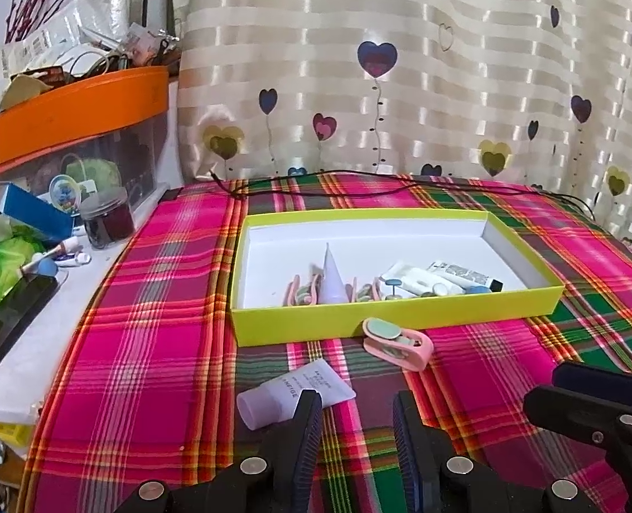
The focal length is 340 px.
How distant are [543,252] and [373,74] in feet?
1.264

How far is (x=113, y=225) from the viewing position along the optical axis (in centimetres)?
39.2

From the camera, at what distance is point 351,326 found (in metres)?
0.242

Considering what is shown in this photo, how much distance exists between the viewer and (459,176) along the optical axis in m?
0.621

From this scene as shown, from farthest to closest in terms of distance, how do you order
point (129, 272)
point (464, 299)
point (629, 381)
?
point (129, 272)
point (464, 299)
point (629, 381)

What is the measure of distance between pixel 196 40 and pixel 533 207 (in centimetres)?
60.6

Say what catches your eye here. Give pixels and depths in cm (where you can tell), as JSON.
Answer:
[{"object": "yellow-green box", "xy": [397, 317], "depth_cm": 24.1}, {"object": "lilac tube", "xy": [294, 393]}]

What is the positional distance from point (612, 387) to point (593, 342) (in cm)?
17.1

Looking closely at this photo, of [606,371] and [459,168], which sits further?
[459,168]

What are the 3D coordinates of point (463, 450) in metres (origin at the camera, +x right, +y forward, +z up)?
(0.083, 0.162, -0.111)

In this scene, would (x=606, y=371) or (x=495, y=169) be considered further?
(x=495, y=169)

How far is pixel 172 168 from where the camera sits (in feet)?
1.959

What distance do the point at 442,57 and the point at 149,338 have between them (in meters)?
0.585

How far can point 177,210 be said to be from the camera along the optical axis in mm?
473

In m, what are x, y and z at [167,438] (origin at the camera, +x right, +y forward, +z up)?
(-0.095, 0.175, -0.106)

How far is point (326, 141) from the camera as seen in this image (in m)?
0.593

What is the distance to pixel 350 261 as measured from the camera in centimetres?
33.4

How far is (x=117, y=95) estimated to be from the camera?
0.354 meters
